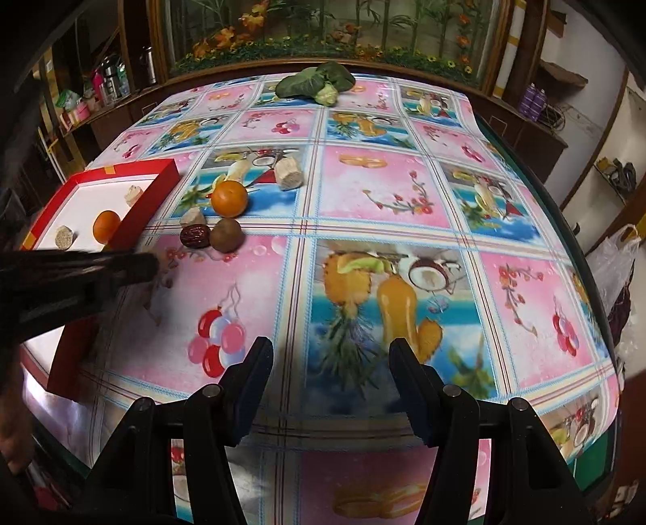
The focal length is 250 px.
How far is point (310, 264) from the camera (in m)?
0.176
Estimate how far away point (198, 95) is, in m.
0.409
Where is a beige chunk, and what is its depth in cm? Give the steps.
Pixel: (288, 172)
Edge pixels: (275, 178), (300, 168)
Apparent span = sqrt((300 - 275)**2 + (178 - 168)**2) = 27 px
Physical span ~ 2.3 cm
Depth = focal length * physical span / apparent span = 250 * 2.3 / 27 = 21.3 cm
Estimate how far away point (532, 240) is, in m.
0.212
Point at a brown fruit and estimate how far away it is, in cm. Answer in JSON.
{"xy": [227, 236], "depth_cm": 16.6}
